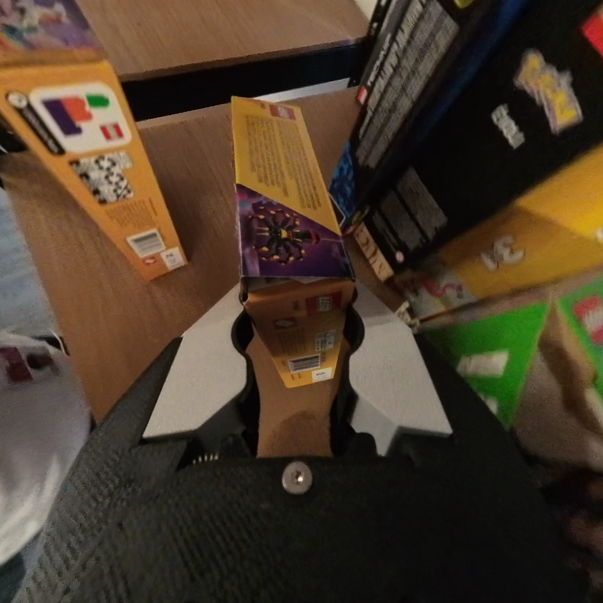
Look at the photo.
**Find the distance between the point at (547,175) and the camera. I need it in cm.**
Around 14.4cm

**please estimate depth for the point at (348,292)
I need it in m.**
Around 0.102m

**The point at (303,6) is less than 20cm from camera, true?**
No

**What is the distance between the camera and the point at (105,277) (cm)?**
Around 25.5cm

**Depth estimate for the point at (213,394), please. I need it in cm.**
Around 7.1cm

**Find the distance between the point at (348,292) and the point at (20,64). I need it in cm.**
Around 14.4cm

